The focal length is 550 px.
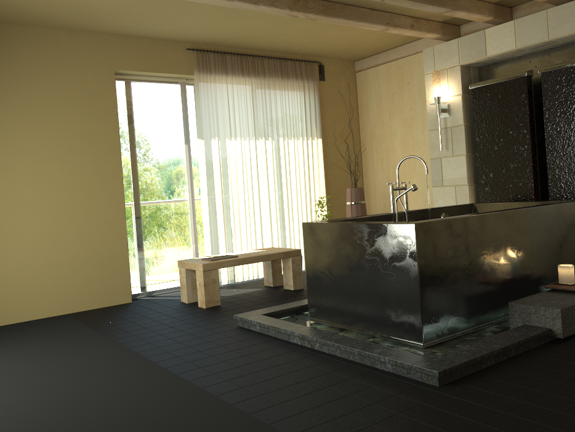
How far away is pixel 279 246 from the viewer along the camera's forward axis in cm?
645

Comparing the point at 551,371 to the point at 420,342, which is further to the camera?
the point at 420,342

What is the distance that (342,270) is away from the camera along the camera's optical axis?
146 inches

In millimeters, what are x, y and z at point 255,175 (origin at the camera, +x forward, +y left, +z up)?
(6257, 372, 460)

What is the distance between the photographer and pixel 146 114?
5.71 metres

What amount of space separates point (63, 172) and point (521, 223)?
394 cm

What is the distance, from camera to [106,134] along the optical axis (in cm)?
530

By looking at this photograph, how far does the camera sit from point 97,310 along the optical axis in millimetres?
5122

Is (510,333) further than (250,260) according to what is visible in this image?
No

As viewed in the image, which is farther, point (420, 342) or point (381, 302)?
point (381, 302)

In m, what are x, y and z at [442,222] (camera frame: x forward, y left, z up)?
(3.31, -0.93, -0.04)

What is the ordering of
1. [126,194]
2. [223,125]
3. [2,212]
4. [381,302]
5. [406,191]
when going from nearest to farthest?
1. [381,302]
2. [406,191]
3. [2,212]
4. [126,194]
5. [223,125]

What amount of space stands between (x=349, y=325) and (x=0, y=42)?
12.7 ft

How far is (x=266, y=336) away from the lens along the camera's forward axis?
3782 millimetres

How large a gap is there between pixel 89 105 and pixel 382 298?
11.3 feet

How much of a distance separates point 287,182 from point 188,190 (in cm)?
122

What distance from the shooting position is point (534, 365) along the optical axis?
9.40 feet

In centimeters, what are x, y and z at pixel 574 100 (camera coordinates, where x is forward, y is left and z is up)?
(473, -248, 100)

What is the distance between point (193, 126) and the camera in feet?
19.9

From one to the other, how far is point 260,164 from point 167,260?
1523 millimetres

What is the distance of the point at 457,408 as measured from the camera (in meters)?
2.39

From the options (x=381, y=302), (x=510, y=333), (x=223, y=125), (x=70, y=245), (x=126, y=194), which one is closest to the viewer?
(x=510, y=333)

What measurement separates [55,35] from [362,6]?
2.88 meters
